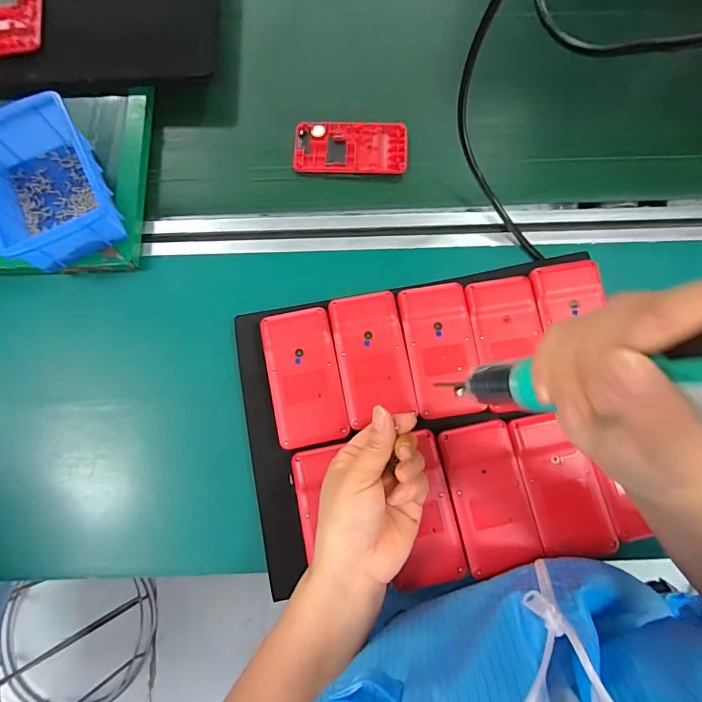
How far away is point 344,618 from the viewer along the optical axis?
27.3 centimetres

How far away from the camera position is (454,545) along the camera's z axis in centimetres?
35.0

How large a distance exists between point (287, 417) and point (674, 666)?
0.29 metres

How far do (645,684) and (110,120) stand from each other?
62.7 cm

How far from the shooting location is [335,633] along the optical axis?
273 mm

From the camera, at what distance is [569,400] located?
183mm

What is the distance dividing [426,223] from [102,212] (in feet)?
1.01

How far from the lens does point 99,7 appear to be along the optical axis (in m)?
0.49

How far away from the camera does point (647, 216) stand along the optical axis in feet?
1.54

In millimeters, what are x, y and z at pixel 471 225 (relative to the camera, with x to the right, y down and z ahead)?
(125, -131, 444)

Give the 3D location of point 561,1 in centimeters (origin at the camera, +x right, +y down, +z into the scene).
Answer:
(30.6, -50.7, 61.8)

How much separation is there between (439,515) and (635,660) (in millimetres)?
151

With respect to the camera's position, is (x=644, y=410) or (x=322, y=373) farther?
(x=322, y=373)

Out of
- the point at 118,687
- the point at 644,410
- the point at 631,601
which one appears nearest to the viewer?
the point at 644,410

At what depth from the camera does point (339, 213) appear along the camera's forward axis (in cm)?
45.6

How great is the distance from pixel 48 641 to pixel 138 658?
0.27 metres

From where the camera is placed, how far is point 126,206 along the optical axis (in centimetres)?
43.0

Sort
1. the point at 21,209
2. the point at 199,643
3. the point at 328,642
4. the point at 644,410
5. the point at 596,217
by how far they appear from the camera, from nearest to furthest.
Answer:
the point at 644,410 < the point at 328,642 < the point at 21,209 < the point at 596,217 < the point at 199,643

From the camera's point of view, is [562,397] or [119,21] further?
[119,21]

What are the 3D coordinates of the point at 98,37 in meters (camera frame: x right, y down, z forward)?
(-0.283, -0.351, 0.477)

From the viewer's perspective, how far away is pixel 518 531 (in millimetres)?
350

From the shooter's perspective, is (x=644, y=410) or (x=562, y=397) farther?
(x=562, y=397)

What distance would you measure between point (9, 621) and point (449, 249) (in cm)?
131.0
